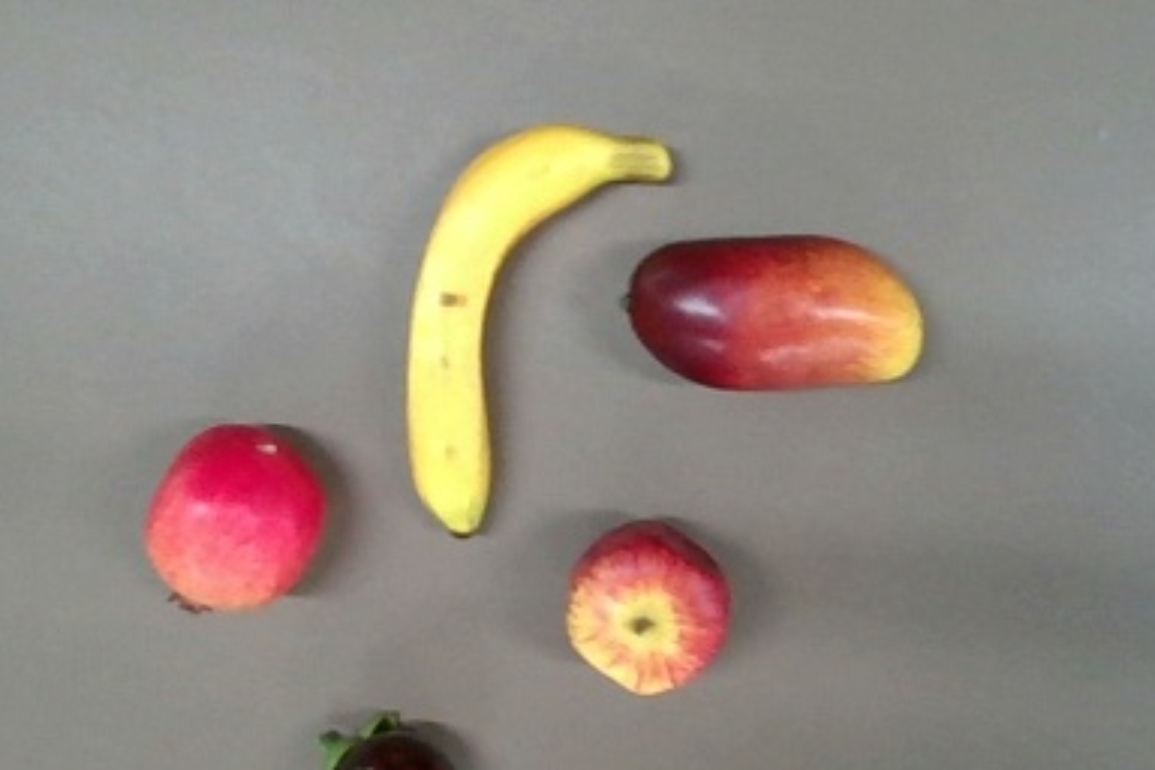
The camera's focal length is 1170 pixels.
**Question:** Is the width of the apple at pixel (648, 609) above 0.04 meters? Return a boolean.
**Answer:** true

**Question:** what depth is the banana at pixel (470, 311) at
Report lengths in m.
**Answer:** I'd say 0.496 meters.

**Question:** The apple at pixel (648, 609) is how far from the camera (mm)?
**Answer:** I'd say 478 millimeters.

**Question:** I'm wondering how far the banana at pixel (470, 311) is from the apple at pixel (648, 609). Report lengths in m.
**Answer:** The distance is about 0.145 meters.

